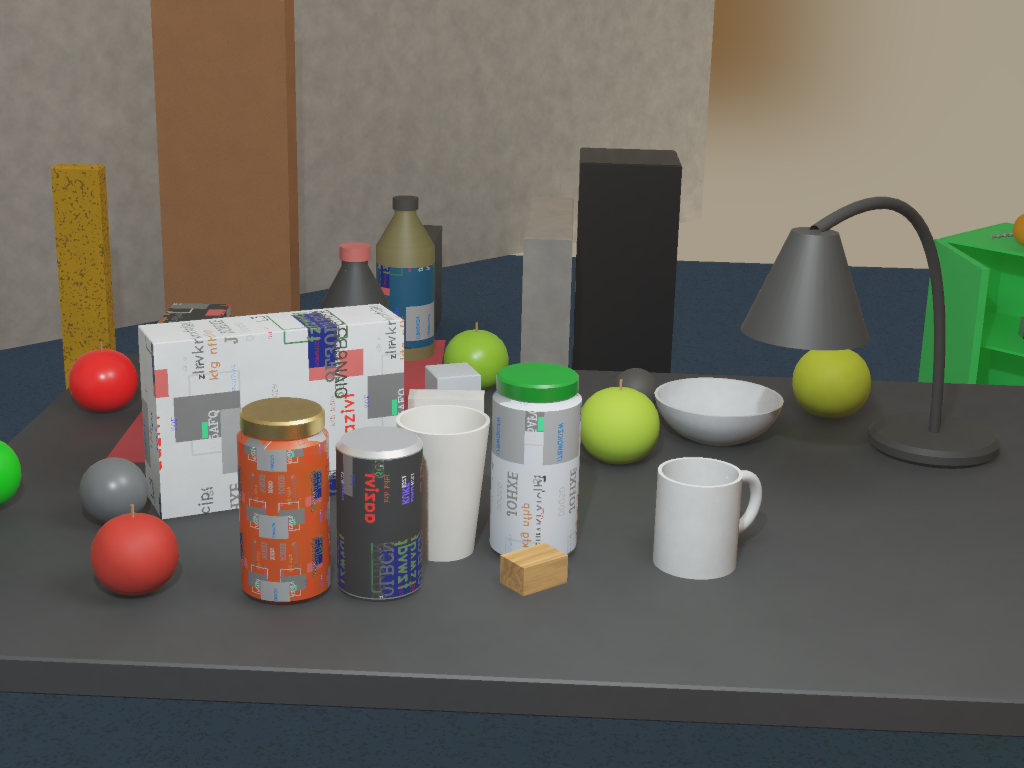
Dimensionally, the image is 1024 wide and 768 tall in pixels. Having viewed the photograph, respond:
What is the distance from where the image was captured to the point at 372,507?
3.636ft

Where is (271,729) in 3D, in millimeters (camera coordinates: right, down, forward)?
(-410, 588, 2533)

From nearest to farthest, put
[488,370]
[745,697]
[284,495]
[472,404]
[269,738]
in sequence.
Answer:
[745,697] → [284,495] → [472,404] → [488,370] → [269,738]

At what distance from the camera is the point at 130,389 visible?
153.3cm

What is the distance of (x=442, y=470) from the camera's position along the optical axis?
3.861ft

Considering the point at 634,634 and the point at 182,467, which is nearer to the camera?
the point at 634,634

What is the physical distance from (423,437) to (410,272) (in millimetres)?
575

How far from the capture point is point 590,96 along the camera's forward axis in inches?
246.10

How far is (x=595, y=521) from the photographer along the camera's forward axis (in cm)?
129.8

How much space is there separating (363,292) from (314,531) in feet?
1.277

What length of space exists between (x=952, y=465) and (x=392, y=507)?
24.05 inches

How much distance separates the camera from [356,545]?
44.15 inches

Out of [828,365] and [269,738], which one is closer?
[828,365]

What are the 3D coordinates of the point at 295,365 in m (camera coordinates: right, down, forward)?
(-0.187, -0.016, 1.288)

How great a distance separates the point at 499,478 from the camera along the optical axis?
1196 mm

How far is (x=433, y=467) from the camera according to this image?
3.860ft

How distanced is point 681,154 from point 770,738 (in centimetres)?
453.8
